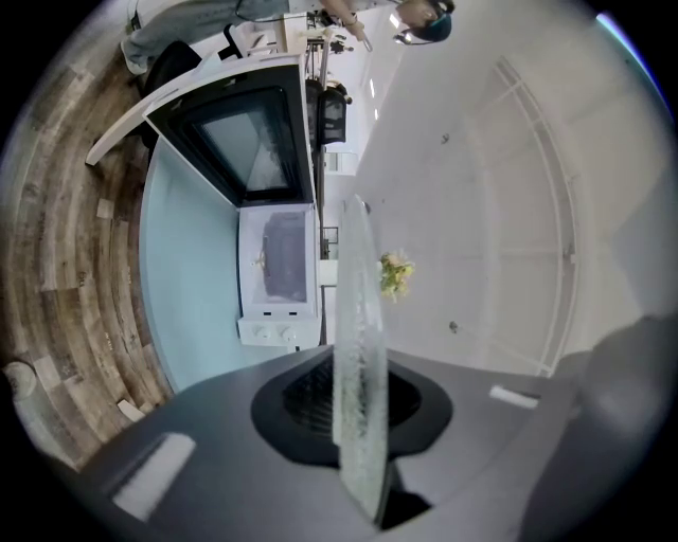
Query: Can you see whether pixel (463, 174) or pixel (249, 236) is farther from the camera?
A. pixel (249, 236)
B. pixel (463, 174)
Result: B. pixel (463, 174)
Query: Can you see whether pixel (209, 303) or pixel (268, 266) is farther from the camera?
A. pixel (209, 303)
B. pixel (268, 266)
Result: B. pixel (268, 266)
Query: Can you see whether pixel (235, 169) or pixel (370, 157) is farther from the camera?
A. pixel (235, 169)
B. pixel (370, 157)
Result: B. pixel (370, 157)
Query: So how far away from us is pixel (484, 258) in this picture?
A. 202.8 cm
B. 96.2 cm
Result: A. 202.8 cm
